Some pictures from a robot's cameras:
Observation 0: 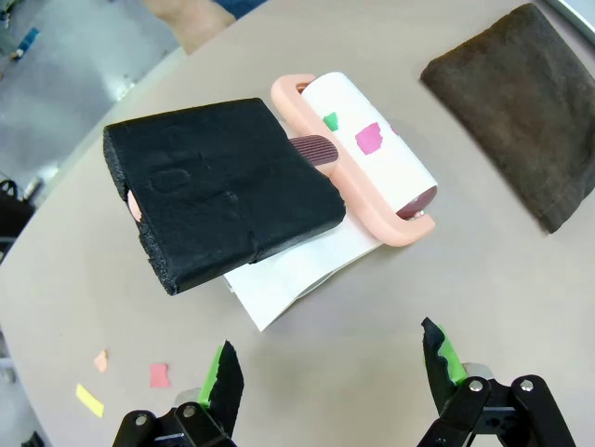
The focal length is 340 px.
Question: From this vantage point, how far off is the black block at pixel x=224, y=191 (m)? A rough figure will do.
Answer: 0.13 m.

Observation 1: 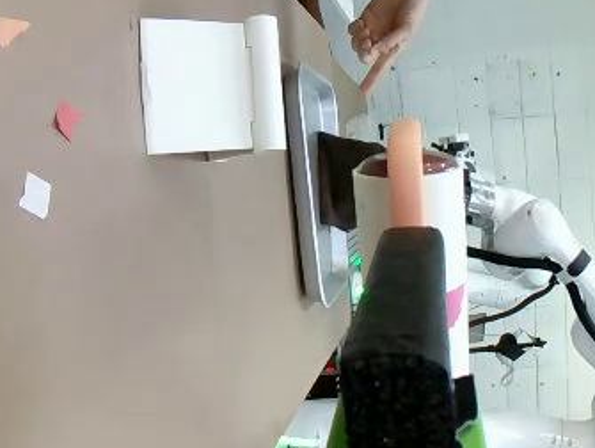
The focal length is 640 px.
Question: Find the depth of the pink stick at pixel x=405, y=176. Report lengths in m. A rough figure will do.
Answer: 0.16 m.

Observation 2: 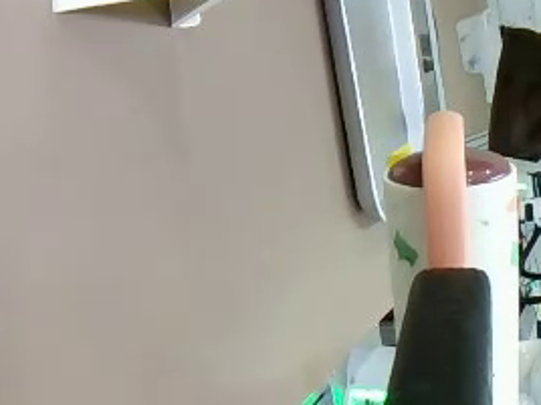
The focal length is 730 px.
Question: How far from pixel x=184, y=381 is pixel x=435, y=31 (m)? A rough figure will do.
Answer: 1.82 m.

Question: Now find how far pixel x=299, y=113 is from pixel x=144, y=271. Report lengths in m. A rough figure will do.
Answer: 0.30 m.

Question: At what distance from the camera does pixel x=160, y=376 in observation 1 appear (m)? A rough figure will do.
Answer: 0.46 m.

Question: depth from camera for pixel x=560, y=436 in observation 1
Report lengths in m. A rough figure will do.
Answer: 1.05 m.

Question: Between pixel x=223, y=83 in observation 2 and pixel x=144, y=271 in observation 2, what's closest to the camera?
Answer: Pixel x=144, y=271 in observation 2.

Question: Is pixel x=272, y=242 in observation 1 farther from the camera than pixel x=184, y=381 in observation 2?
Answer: Yes.

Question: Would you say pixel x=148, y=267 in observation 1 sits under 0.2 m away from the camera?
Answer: No.

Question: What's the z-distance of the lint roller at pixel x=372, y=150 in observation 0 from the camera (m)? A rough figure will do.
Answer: 0.19 m.

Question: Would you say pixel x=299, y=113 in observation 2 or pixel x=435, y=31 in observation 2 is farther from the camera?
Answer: Pixel x=435, y=31 in observation 2.

